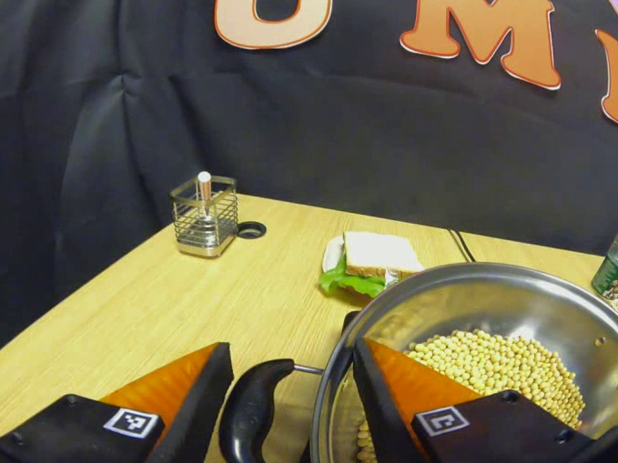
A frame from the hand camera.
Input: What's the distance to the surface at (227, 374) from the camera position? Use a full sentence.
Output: From where the picture was taken, the surface at (227, 374) is about 0.124 meters away.
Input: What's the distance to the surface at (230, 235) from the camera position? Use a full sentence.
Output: From where the picture was taken, the surface at (230, 235) is about 0.495 meters away.
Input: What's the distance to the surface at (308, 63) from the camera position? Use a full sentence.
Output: From where the picture was taken, the surface at (308, 63) is about 0.487 meters away.
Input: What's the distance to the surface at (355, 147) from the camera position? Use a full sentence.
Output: From where the picture was taken, the surface at (355, 147) is about 0.570 meters away.
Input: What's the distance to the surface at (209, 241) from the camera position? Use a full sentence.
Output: From where the picture was taken, the surface at (209, 241) is about 0.442 meters away.
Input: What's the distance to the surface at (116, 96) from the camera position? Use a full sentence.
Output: From where the picture was taken, the surface at (116, 96) is about 0.566 meters away.
